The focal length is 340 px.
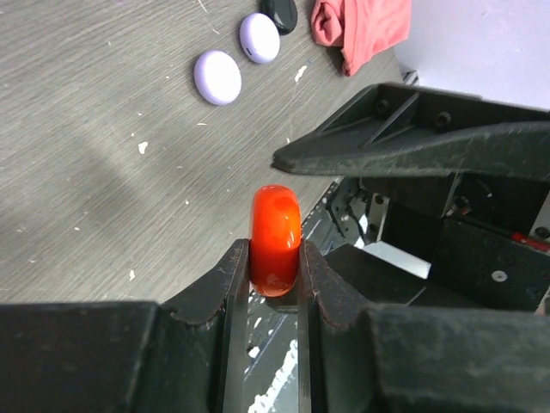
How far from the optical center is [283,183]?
16.05 inches

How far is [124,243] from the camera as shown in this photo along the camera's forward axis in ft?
0.90

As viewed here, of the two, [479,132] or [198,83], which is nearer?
[479,132]

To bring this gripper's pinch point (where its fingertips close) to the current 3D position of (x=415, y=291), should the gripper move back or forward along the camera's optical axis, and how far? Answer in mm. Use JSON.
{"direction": "forward", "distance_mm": 24}

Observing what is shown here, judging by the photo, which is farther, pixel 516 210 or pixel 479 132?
pixel 516 210

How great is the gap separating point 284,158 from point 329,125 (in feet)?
0.12

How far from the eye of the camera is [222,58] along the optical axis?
0.31 metres

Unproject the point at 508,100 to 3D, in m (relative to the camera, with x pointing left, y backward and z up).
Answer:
(-0.430, -0.615, 0.199)

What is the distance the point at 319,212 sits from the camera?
461 millimetres

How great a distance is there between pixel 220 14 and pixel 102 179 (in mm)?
203

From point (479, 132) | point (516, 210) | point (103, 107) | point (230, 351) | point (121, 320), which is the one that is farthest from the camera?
point (103, 107)

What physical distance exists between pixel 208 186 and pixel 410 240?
0.20 m

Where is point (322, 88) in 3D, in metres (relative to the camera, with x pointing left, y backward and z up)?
(-0.065, -0.460, 0.164)

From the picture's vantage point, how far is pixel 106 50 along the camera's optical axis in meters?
0.26

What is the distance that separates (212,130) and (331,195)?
0.21 m

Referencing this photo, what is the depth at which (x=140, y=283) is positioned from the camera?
0.28 metres

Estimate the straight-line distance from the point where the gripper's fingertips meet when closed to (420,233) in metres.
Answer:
0.10

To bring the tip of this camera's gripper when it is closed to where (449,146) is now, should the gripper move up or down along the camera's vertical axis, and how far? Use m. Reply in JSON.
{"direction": "up", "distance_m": 0.040}

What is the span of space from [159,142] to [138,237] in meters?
0.08

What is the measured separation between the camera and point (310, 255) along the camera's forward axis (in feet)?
0.40

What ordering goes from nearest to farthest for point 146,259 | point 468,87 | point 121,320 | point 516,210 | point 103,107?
point 121,320 → point 516,210 → point 103,107 → point 146,259 → point 468,87

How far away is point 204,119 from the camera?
1.069ft

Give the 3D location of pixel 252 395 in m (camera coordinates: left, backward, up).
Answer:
(0.026, -0.377, -0.211)

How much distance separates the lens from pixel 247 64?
363mm

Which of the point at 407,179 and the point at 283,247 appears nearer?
the point at 283,247

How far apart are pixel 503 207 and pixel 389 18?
0.46 m

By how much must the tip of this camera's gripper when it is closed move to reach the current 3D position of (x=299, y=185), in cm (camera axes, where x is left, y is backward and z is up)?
(-3.3, -28.2, 4.6)
